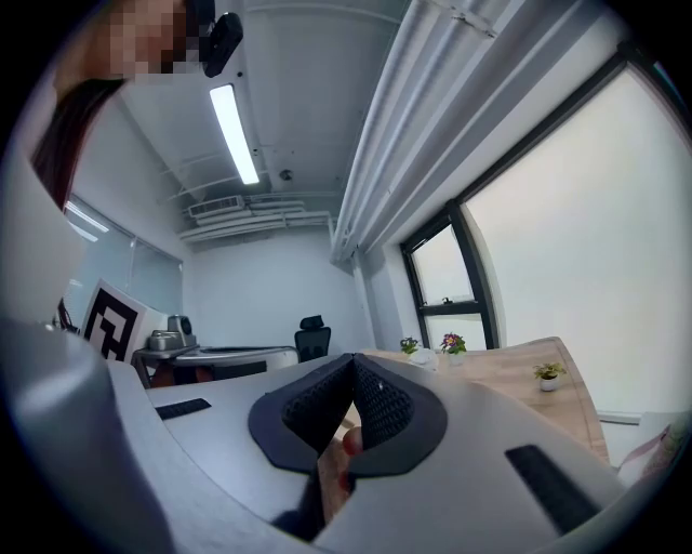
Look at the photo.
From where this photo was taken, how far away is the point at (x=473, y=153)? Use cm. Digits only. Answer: 66.6
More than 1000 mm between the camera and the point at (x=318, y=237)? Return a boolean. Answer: True
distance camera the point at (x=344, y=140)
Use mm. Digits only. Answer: 1861
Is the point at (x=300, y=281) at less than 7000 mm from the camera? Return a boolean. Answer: True
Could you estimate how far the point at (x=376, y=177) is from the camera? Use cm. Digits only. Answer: 112.8
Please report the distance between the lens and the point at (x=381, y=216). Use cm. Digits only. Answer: 177.6
